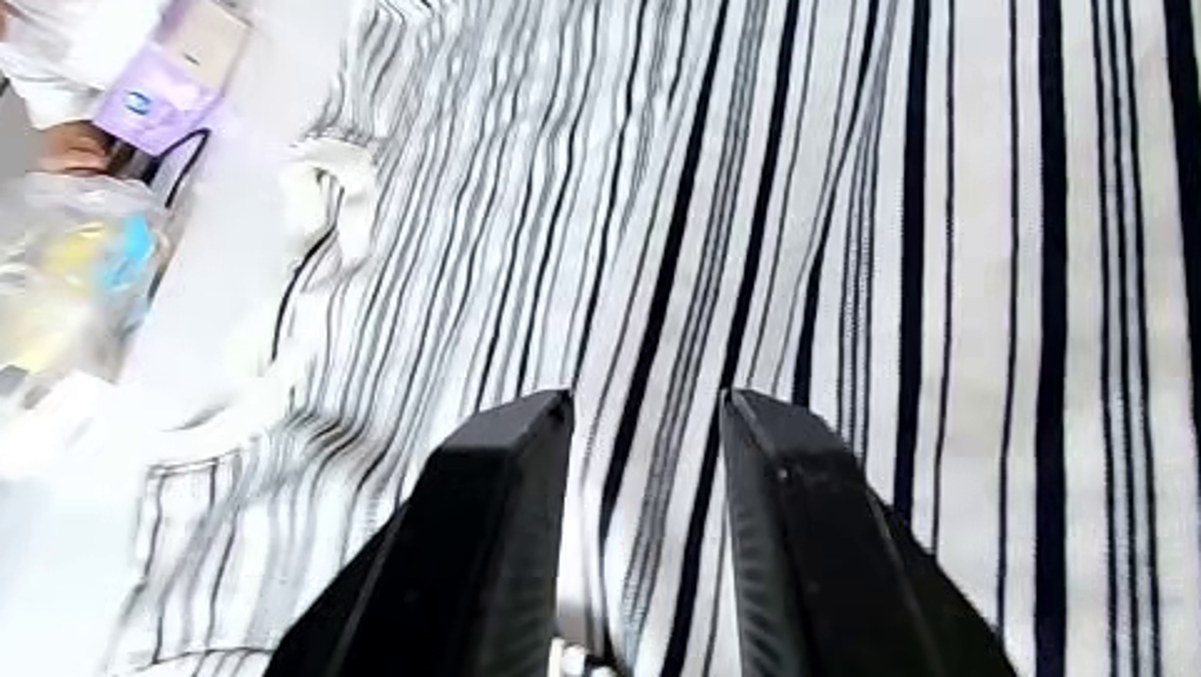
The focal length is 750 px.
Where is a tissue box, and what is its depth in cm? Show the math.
Position in the image: (161, 98)
Edge pixels: (129, 143), (226, 9)
Apparent span = sqrt((226 - 129)^2 + (143 - 9)^2) = 165 px
True span ≈ 15.6 cm
Depth = focal length * true span / apparent span = 750 * 15.6 / 165 = 70.9 cm
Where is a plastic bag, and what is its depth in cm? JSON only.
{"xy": [1, 313], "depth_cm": 48.1}
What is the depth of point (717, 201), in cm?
18.5
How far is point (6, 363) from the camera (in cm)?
44.8
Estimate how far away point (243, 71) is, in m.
0.63
